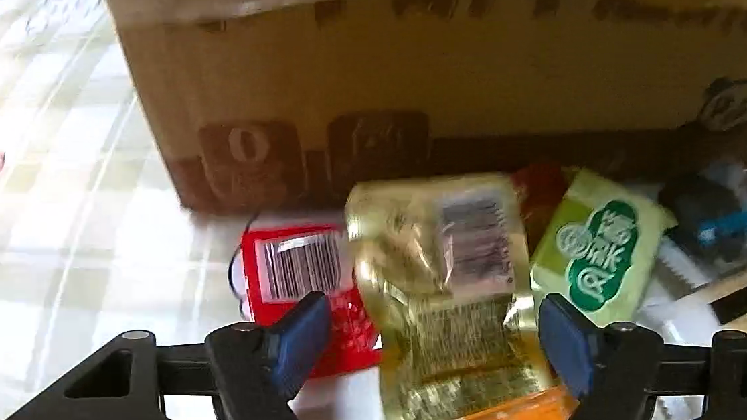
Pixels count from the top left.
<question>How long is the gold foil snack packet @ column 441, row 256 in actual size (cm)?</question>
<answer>7.8 cm, roughly.</answer>
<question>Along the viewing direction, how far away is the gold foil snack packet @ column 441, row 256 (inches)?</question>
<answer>Its depth is about 6.3 in.</answer>
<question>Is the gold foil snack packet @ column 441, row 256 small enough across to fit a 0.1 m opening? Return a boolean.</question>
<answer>True</answer>
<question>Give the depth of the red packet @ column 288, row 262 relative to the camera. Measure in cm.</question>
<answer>Depth: 17.3 cm.</answer>
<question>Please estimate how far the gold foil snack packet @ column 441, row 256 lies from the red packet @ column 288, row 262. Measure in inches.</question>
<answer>I'd say 2.2 in.</answer>
